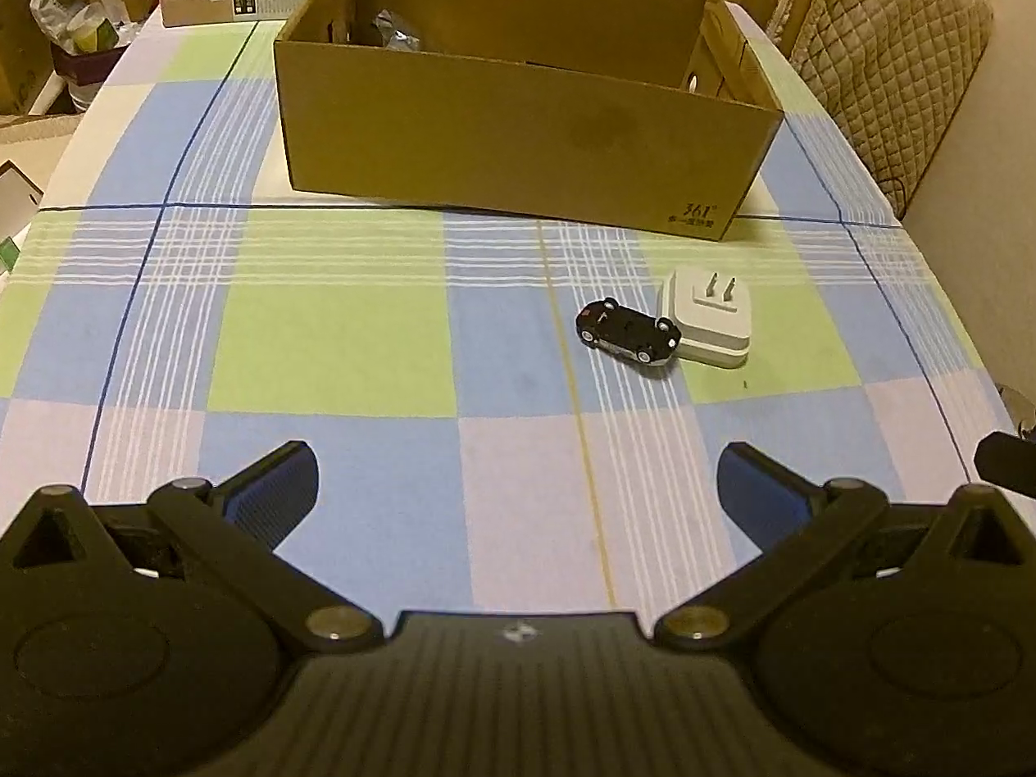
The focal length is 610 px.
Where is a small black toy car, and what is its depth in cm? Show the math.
Position in the image: (624, 332)
Endpoints: (579, 314), (676, 349)
Span in the image = sqrt((676 - 579)**2 + (349 - 314)**2) = 103 px
Real span ~ 6.6 cm
Depth = focal length * real span / span in the image = 610 * 6.6 / 103 = 39.1 cm
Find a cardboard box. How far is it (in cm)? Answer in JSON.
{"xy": [574, 88], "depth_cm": 35.9}
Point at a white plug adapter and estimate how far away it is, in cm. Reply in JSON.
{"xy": [706, 302], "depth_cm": 38.7}
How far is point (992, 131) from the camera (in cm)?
80.2
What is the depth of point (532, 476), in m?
0.33
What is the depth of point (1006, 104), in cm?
75.7
